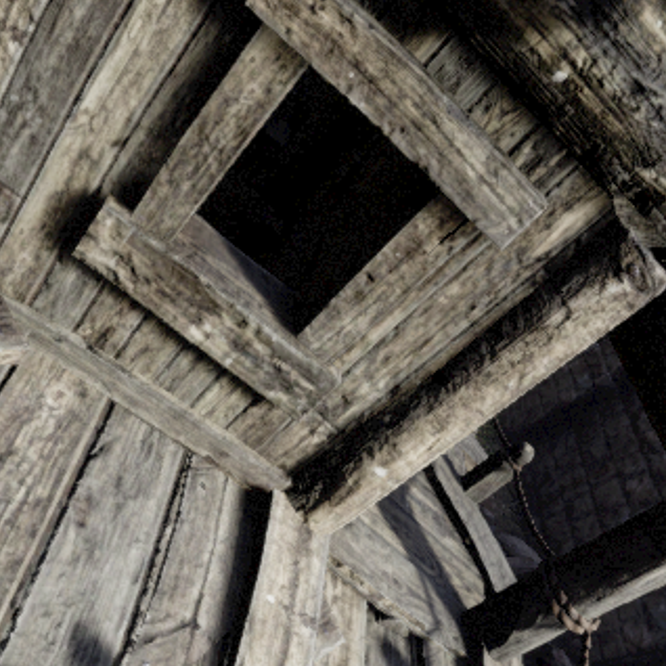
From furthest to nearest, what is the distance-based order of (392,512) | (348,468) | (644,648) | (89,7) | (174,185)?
(644,648) → (392,512) → (348,468) → (174,185) → (89,7)

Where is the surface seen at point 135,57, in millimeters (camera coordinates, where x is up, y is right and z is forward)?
(1017, -766, 2644)

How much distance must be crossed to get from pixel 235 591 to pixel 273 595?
0.20 m

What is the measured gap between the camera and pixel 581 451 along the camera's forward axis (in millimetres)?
12995

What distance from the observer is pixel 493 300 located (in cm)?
319

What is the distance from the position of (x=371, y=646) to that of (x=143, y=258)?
9.51 feet

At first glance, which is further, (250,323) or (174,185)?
(250,323)

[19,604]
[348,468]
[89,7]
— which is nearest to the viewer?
[19,604]

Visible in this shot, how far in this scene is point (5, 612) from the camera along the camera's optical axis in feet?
7.50

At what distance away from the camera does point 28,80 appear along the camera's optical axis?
8.72 ft

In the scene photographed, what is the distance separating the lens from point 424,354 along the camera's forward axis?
3.33 m

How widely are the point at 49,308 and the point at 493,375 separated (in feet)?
6.99

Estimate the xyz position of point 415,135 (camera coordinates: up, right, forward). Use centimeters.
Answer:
(69, 27, 270)

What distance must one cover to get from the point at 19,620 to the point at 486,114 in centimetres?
264

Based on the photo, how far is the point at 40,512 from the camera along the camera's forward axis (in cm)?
267

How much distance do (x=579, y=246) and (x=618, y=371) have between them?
36.7 feet

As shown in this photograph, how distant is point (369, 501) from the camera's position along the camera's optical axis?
3.72 meters

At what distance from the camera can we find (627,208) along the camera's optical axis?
296 centimetres

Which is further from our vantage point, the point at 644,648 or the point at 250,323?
the point at 644,648

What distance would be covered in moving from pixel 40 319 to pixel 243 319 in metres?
1.01

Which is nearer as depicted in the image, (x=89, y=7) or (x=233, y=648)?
(x=89, y=7)

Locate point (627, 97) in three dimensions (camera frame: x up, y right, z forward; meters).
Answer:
(0.77, 0.97, 2.69)

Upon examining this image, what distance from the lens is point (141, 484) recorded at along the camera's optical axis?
127 inches
